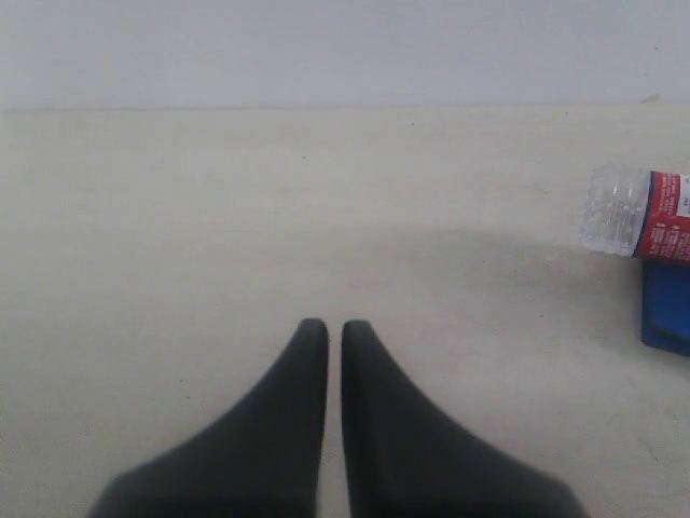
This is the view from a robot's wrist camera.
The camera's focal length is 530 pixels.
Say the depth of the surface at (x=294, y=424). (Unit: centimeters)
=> Around 7.1 cm.
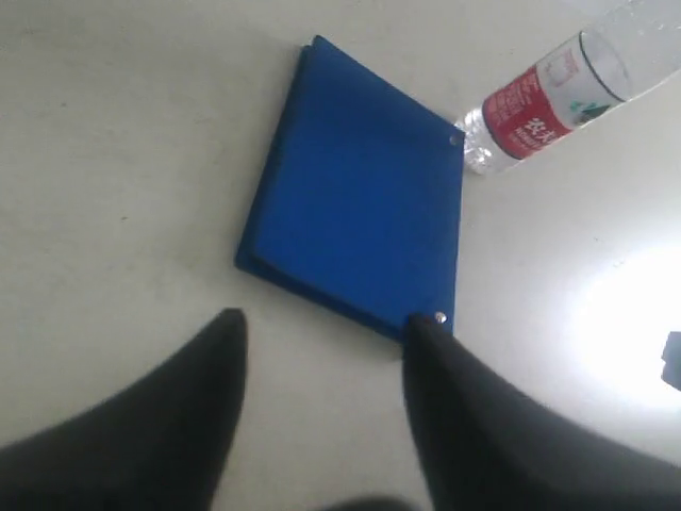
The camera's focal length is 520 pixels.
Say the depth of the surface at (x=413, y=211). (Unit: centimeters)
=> Around 38.0 cm.
